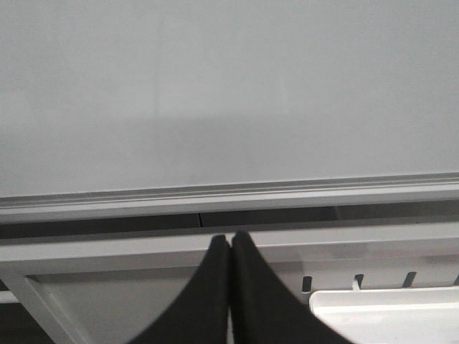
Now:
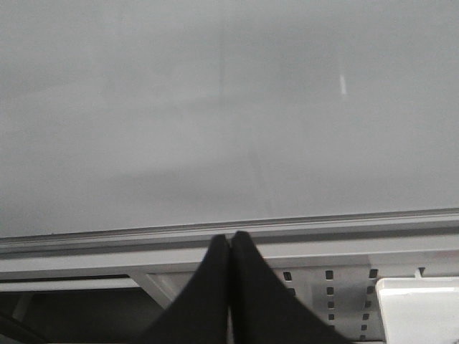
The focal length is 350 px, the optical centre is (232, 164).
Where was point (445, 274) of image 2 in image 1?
[384, 287]
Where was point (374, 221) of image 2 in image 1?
[304, 193]
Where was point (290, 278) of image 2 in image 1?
hidden
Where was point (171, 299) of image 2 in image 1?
[60, 325]
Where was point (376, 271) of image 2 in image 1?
[309, 279]
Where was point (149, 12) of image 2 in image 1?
out of view
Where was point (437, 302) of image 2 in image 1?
[377, 320]
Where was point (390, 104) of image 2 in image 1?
[321, 42]
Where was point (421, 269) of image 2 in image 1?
[358, 277]
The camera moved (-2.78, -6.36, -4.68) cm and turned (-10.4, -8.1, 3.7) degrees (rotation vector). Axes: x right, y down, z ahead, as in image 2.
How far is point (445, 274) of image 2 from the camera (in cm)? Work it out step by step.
In image 1: (384, 287)
Lens distortion: small
Corrected for the turn = (384, 287) rotated by (10.4, 8.1, -3.7) degrees = (445, 214)
Shift in y = 214 - 274 = -60 px
Pixels from centre = 214 - 164 = 50 px
Depth = (focal length · move down - pixels from centre · move ahead) / shift = (350 · (-6.36) - 50 · (-4.68)) / (-60) = (-2226 - (-234)) / (-60) = -1992 / (-60) = 33.2 cm
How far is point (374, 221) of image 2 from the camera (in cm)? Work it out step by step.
In image 1: (304, 193)
Lens distortion: small
Corrected for the turn = (304, 193) rotated by (10.4, 8.1, -3.7) degrees = (358, 123)
Shift in y = 123 - 221 = -98 px
Pixels from centre = 123 - 164 = -41 px
Depth = (focal length · move down - pixels from centre · move ahead) / shift = (350 · (-6.36) - (-41) · (-4.68)) / (-98) = (-2226 - 191.88) / (-98) = -2417.88 / (-98) = 24.7 cm
